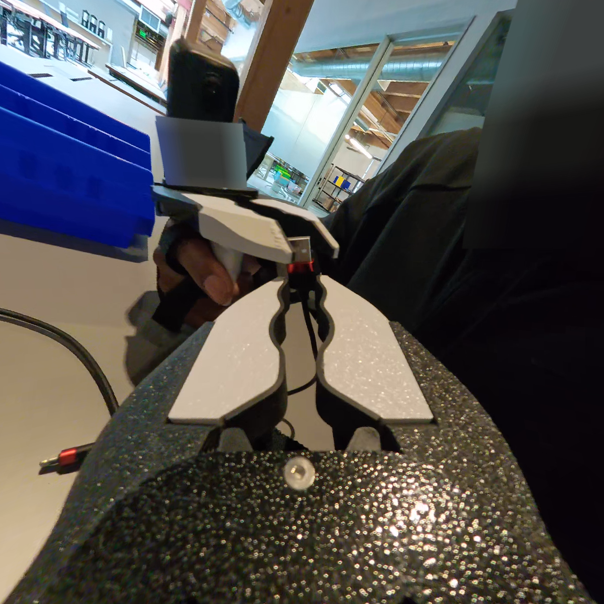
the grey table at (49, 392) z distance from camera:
6.1 inches
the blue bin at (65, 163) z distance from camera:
9.2 inches
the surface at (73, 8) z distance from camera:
159.6 inches
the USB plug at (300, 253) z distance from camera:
5.0 inches
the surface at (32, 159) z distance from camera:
8.8 inches
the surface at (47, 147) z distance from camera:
8.7 inches
